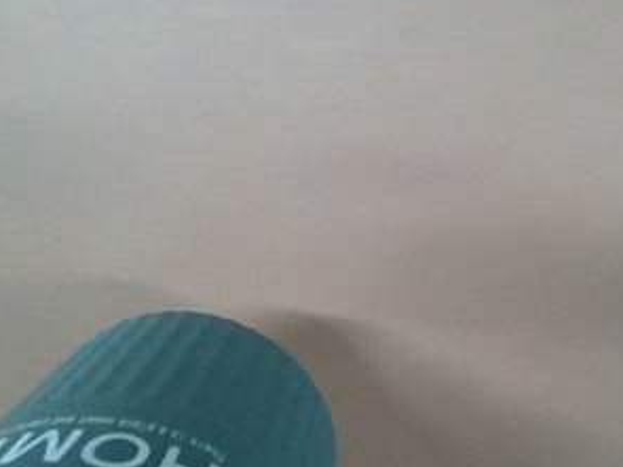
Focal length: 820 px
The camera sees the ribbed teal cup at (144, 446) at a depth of 12 cm.
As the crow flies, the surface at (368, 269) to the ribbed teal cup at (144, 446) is 13 cm.
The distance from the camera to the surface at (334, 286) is 24 cm.
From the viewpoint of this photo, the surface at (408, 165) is 23 cm away.
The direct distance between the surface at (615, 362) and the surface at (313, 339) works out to 9 cm.
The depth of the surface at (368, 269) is 24 cm.
